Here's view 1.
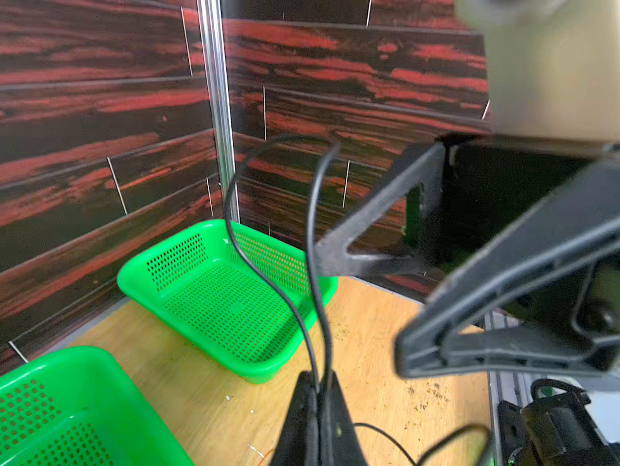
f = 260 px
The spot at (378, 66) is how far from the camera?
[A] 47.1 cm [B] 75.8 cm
[A]
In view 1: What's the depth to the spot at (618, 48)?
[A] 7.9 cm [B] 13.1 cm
[A]
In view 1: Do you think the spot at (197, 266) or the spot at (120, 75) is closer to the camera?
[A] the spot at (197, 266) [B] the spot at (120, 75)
[B]
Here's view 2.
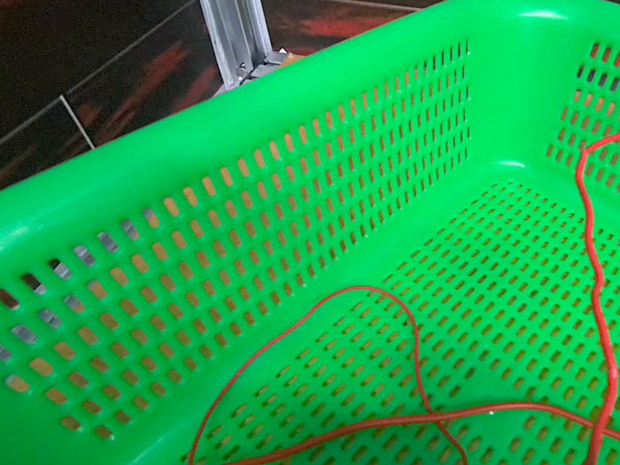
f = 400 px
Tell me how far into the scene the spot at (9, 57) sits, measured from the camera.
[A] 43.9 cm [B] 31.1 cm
[B]
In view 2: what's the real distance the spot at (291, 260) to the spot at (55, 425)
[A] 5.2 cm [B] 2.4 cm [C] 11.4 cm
[C]
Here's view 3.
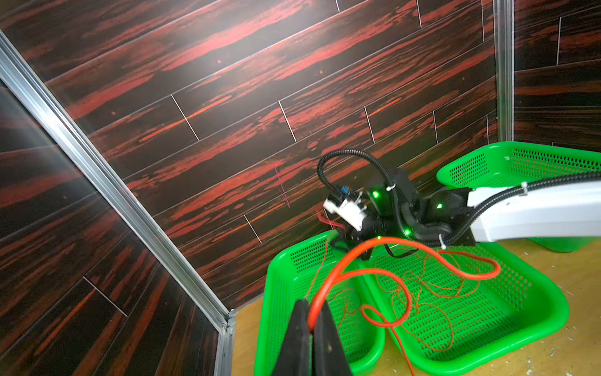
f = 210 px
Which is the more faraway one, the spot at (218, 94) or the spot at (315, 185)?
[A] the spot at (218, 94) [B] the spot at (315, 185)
[B]
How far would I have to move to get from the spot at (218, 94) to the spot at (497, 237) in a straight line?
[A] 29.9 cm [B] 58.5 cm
[B]
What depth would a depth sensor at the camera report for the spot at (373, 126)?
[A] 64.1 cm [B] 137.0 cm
[A]
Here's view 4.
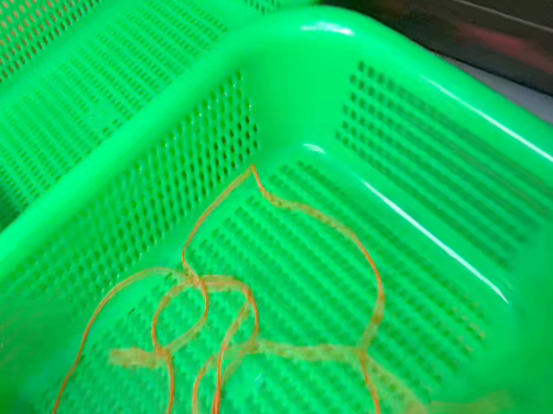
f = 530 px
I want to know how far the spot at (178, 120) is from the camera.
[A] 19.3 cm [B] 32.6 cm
[B]
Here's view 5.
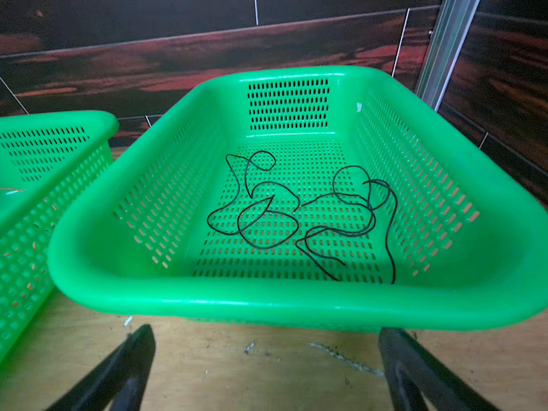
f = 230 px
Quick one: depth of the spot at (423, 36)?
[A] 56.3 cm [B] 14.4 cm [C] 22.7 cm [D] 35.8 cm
[D]
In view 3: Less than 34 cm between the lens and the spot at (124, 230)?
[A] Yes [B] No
[B]
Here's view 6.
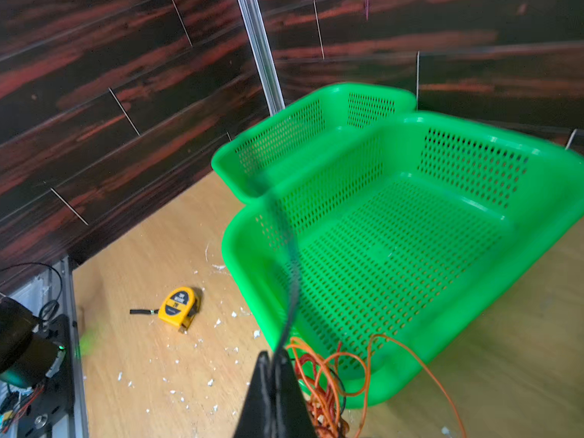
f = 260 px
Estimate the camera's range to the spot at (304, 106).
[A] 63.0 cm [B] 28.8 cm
[A]
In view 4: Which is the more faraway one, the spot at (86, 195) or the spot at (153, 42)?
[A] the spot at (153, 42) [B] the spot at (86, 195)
[A]
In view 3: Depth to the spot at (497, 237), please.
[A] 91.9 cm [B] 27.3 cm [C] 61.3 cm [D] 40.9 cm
[B]
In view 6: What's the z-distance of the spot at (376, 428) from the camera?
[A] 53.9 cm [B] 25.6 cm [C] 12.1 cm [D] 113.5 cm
[B]
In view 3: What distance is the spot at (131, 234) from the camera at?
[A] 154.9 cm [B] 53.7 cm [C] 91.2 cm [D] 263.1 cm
[B]
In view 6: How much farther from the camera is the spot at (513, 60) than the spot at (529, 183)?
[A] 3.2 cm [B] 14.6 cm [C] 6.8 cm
[C]
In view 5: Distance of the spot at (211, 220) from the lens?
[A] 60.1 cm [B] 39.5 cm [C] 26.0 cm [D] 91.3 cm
[C]
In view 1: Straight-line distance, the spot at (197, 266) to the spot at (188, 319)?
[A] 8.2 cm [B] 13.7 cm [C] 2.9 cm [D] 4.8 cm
[B]
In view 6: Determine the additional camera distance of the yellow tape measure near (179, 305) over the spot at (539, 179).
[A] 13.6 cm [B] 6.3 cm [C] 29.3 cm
[B]
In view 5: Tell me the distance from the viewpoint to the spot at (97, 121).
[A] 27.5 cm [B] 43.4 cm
[A]
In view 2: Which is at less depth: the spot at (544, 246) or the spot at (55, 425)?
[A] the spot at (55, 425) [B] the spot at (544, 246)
[A]
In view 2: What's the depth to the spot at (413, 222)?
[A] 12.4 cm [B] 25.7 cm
[B]
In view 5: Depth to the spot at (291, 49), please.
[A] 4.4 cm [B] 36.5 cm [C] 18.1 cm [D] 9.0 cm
[B]
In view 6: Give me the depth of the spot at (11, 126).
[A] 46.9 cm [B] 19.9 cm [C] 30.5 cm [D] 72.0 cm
[A]
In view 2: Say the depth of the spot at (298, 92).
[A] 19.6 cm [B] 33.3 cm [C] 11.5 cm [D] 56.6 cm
[A]
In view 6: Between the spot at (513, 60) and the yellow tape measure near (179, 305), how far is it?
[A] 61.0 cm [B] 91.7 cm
[A]
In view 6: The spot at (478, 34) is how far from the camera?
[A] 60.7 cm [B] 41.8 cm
[B]
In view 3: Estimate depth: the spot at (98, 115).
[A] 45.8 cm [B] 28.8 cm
[A]
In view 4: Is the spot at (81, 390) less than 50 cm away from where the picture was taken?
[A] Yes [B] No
[A]
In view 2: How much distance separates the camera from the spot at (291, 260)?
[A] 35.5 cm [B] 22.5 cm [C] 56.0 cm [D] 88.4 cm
[B]
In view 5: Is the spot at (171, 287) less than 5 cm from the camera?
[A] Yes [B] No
[B]
